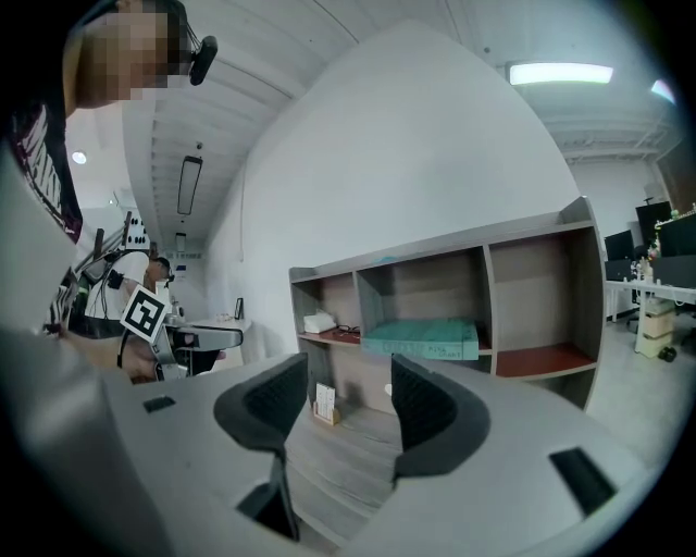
Looking at the point at [266, 184] and the point at [458, 306], the one further back is the point at [266, 184].
Measured from the camera, the point at [396, 178] is 484 millimetres away.
distance from the point at [355, 218] to the point at [385, 349] is roughly 456 millimetres
The depth of the point at [427, 272] is 440 millimetres.
From where the picture was taken, the point at [240, 264] is about 1356 millimetres away.
